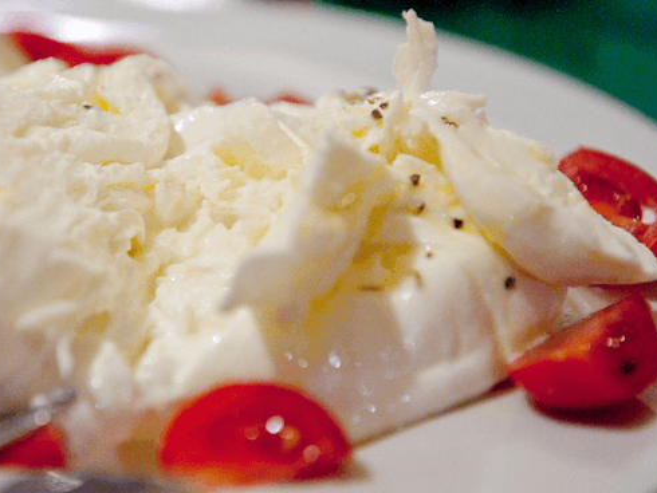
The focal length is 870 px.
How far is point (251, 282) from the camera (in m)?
0.114
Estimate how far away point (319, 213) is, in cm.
11.8
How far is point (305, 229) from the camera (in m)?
0.116
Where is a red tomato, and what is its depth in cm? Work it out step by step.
Location: (252, 437)
Opposite edges: (162, 440), (343, 436)
Span in pixels = √((343 - 162)² + (440 - 436)²) = 181 px
Actual span ≈ 2.3 cm
Depth = focal length × actual span / span in pixels = 870 × 2.3 / 181 = 11.1 cm
